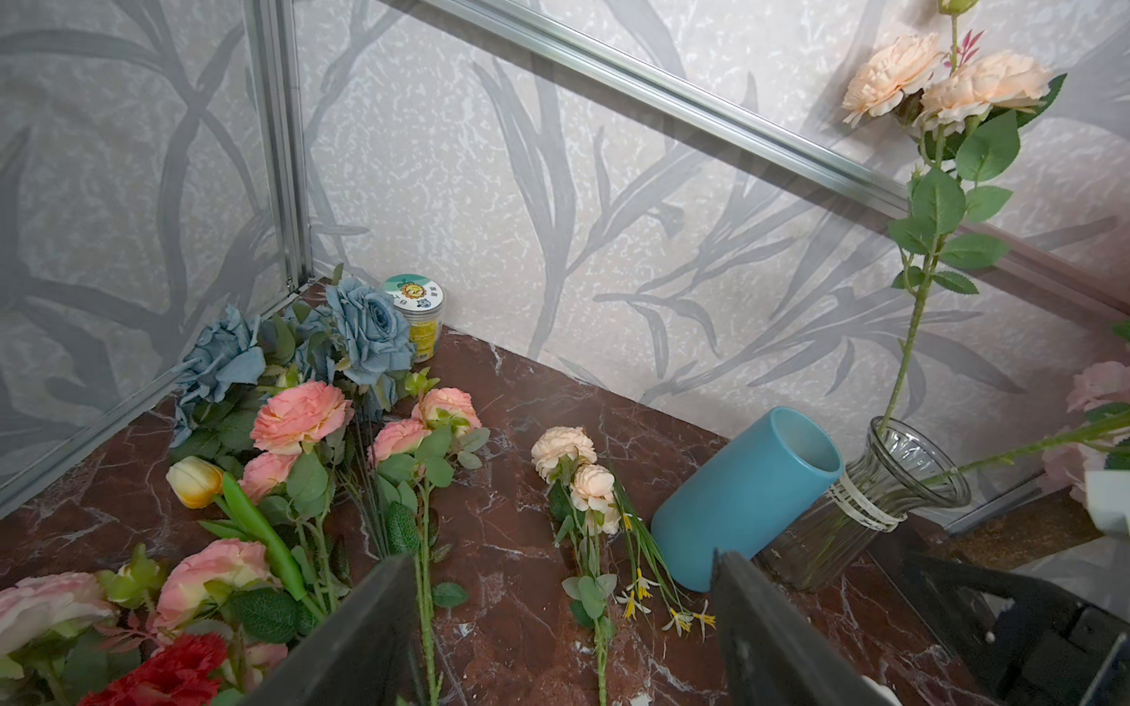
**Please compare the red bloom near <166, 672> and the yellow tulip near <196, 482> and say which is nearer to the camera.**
The red bloom.

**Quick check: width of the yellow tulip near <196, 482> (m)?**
0.042 m.

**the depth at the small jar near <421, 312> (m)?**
0.506 m.

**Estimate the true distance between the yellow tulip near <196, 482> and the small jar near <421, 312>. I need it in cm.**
26.3 cm.

